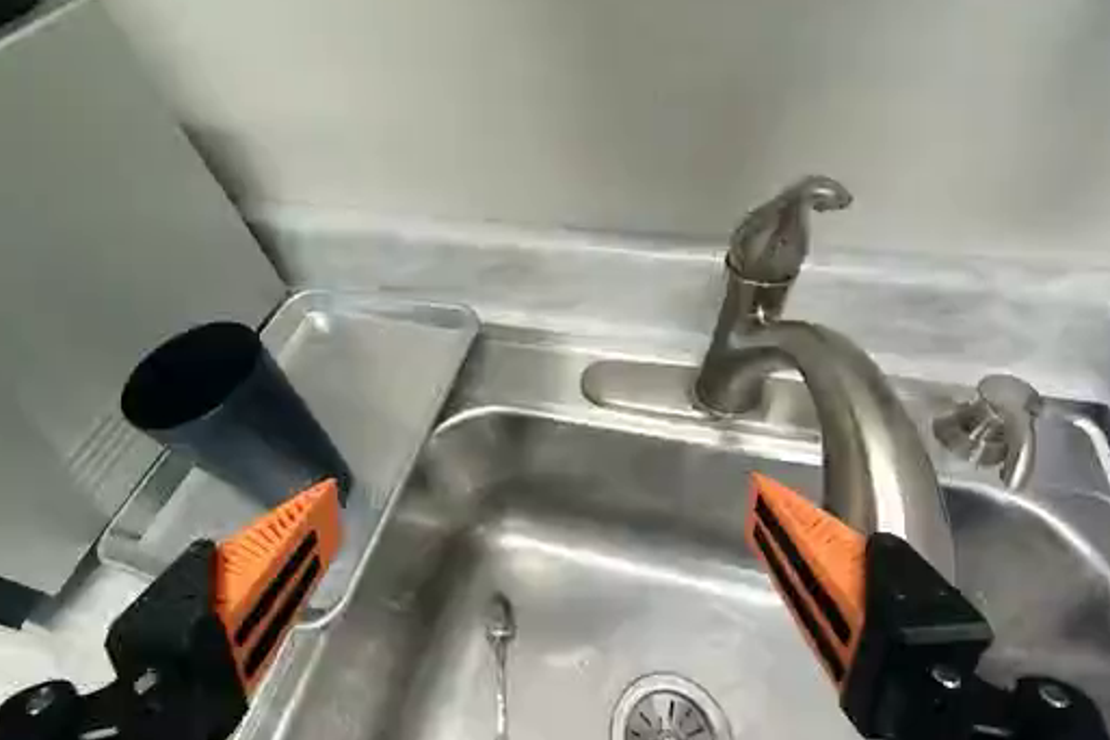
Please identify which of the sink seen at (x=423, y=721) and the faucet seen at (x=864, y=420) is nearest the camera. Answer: the faucet
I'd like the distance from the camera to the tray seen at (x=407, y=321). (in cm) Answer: 57.4 cm
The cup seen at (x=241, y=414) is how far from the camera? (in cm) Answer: 31.9 cm
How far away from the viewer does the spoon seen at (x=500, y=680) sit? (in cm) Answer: 53.7 cm
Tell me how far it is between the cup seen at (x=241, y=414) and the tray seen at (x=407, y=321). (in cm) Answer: 27.0 cm
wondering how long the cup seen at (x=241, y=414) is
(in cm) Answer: 18.0 cm
